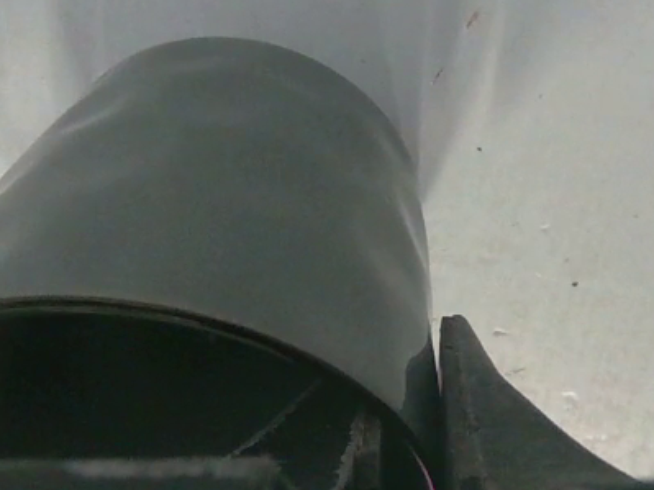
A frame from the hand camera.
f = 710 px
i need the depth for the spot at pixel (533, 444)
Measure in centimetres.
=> Its depth is about 7.8 cm.
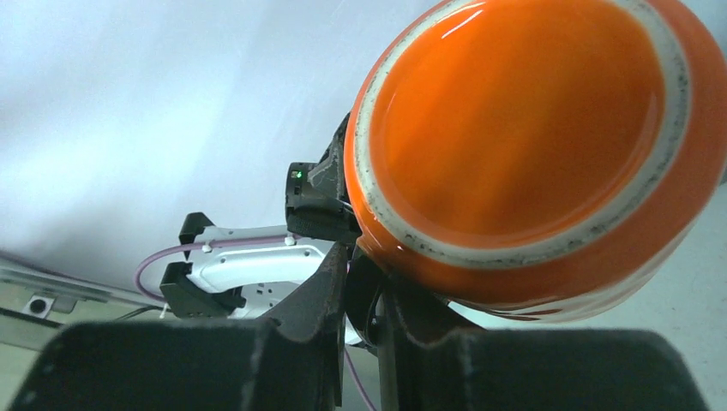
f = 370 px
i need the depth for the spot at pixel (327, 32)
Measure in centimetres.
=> Its depth is about 70.1 cm.
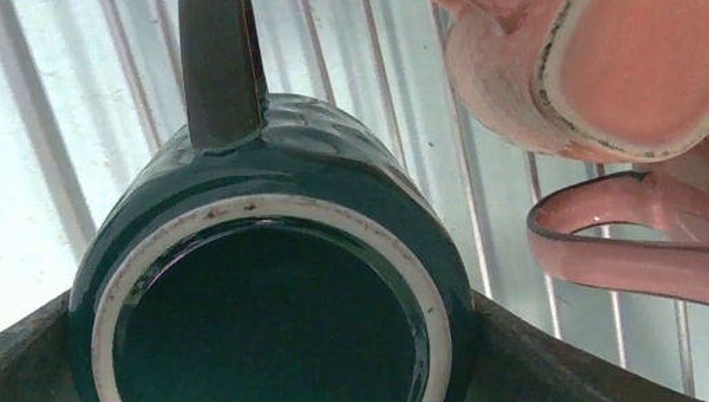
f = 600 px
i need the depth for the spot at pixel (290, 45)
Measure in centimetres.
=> Its depth is about 26.8 cm.
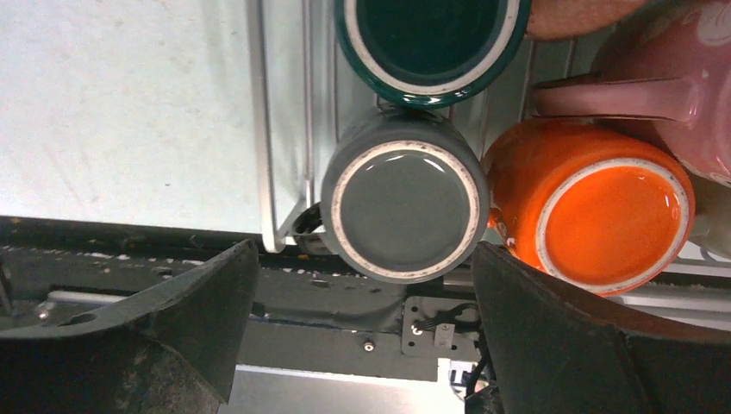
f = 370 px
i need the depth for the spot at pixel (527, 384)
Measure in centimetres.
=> Its depth is about 9.9 cm.
